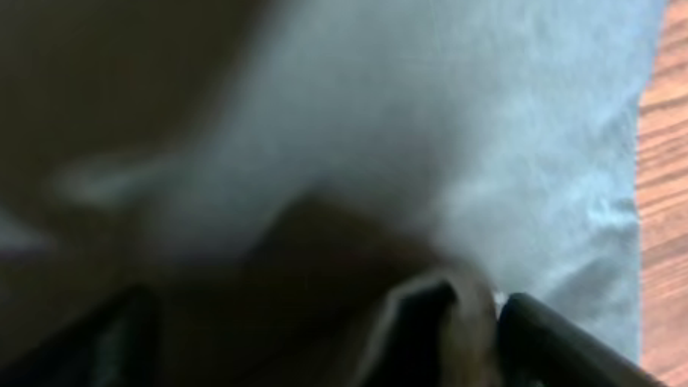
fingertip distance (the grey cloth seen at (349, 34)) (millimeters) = 58
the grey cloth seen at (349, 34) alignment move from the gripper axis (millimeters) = right by 5 and up by 44
